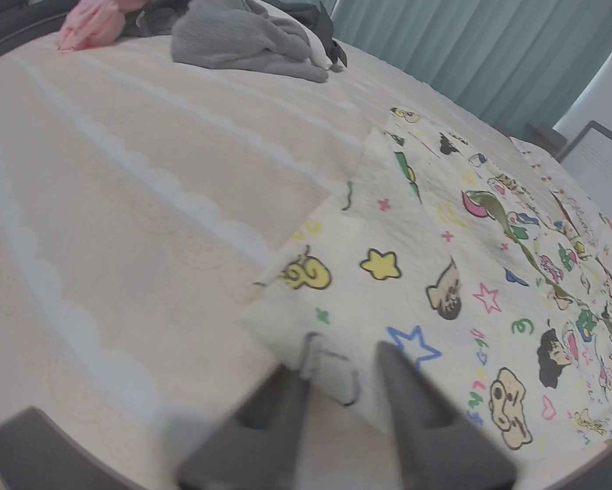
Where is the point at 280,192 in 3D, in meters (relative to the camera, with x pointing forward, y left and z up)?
(0.136, 0.016, 0.031)

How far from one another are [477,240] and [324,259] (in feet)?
0.46

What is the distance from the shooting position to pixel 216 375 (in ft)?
0.24

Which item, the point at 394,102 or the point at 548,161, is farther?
the point at 548,161

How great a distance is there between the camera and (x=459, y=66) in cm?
89.8

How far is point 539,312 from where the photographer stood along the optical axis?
12.3 centimetres

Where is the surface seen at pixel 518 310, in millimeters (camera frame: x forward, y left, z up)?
(122, -156, -53)

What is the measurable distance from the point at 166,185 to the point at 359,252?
0.11 meters

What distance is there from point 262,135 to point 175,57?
0.697 ft

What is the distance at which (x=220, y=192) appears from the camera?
0.403 ft

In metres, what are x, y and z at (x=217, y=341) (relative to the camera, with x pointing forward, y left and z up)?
(0.081, 0.034, -0.036)

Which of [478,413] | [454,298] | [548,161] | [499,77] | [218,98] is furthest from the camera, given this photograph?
[499,77]

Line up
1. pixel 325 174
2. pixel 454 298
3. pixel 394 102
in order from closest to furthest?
1. pixel 454 298
2. pixel 325 174
3. pixel 394 102

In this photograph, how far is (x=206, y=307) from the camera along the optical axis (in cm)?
8.8

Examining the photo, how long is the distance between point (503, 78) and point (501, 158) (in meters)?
1.06

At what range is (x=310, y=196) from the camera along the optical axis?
14.0 cm

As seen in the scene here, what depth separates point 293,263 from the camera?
109 millimetres

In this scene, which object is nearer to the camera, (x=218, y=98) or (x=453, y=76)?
(x=218, y=98)

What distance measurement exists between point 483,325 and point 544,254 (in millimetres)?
205

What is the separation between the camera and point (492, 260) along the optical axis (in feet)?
0.48

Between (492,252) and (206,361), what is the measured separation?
0.20 meters

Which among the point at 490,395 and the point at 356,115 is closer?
the point at 490,395

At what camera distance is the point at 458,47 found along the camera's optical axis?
82.5 centimetres
